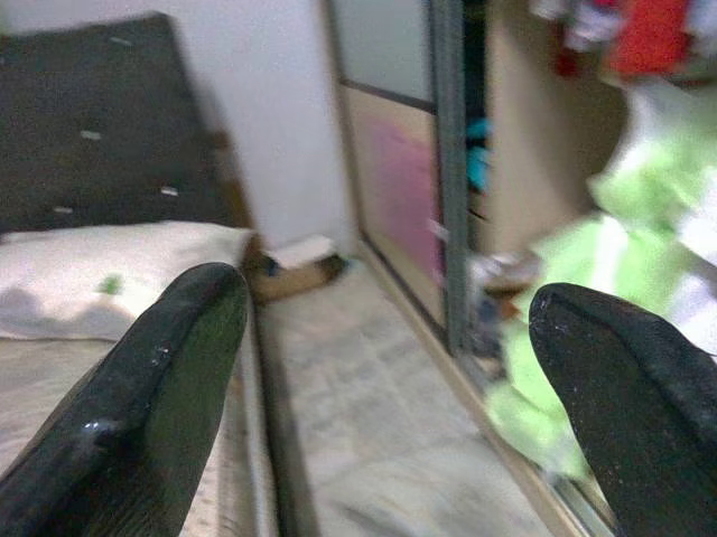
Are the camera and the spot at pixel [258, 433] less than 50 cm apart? no
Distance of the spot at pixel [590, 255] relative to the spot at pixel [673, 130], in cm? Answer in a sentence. The distance separating the spot at pixel [673, 130] and the spot at pixel [590, 255] is roughly 19.8 cm.
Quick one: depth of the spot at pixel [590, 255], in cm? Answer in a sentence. From the viewpoint of this photo, the spot at pixel [590, 255] is 69.0 cm away.
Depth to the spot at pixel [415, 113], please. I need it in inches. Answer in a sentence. The spot at pixel [415, 113] lies at roughly 39.8 in from the camera.
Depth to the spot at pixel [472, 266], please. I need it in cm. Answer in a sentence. From the lens, the spot at pixel [472, 266] is about 105.6 cm away.
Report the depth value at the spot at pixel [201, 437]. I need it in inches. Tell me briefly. The depth of the spot at pixel [201, 437] is 3.1 in.
